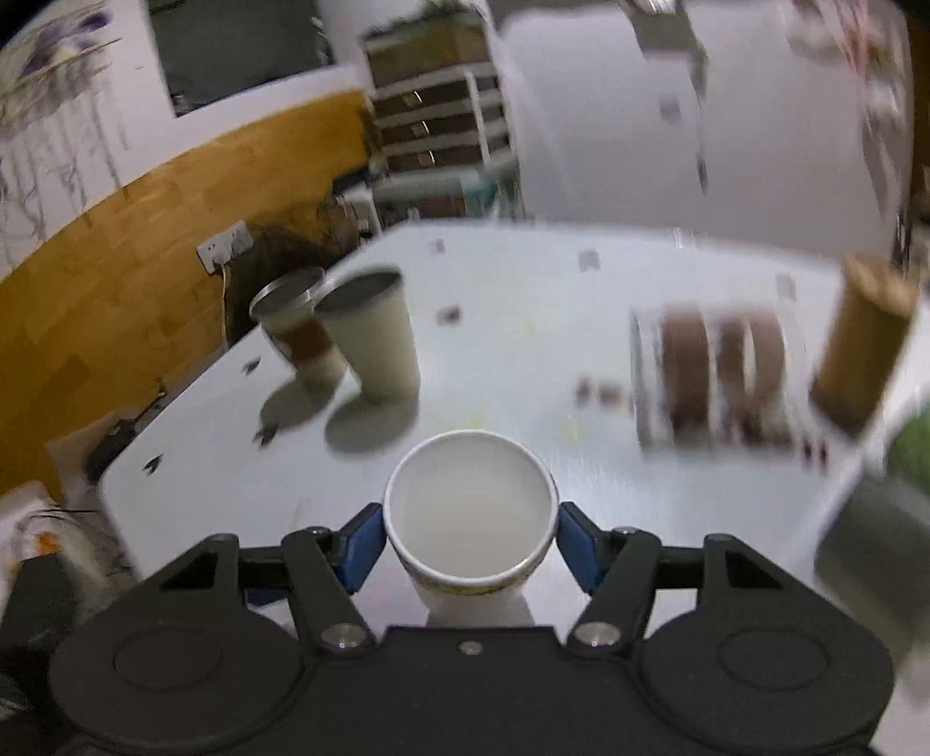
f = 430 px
The cup seen at (363, 308) — how wide is it in reality? Measure in centimetres.
Somewhere near 6.7 cm.
Tell me how long the cup seen at (363, 308) is, end to end. Measure in centimetres.
Roughly 12.2 cm at its longest.
For this image, determine the depth of the cup seen at (363, 308). Measure in centimetres.
It's roughly 32.9 cm from the lens.
